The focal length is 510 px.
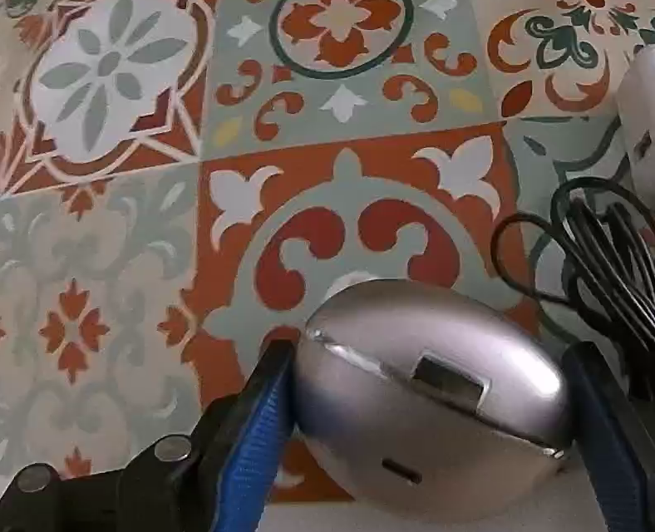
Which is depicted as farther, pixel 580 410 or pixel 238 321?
pixel 238 321

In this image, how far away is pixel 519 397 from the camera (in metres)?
0.09

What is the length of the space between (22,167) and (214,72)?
0.09m

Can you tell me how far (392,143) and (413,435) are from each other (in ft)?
0.28

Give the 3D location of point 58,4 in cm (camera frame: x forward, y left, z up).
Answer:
(19.7, 13.5, 11.7)

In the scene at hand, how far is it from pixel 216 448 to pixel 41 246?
118 millimetres

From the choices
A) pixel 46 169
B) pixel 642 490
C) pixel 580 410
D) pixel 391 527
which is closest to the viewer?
pixel 642 490

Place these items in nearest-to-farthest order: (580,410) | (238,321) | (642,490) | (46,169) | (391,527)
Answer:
(642,490)
(580,410)
(391,527)
(238,321)
(46,169)

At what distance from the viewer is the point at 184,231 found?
0.494 ft

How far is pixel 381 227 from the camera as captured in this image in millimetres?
139

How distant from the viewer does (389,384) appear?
94 mm

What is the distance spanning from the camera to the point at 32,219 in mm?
164

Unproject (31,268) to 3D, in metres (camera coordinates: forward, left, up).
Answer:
(0.159, 0.106, -0.003)

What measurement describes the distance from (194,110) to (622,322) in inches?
5.62

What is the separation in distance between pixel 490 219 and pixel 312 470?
3.26 inches

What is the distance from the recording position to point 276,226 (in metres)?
0.14

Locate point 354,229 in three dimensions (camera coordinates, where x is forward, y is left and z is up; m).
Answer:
(0.141, -0.007, 0.010)

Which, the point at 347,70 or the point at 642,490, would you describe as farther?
the point at 347,70

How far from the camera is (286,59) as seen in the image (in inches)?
6.32

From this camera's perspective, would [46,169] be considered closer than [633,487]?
No

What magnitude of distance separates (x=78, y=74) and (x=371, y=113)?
0.12 metres

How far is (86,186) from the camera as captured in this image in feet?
0.53

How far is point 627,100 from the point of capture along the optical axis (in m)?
0.12
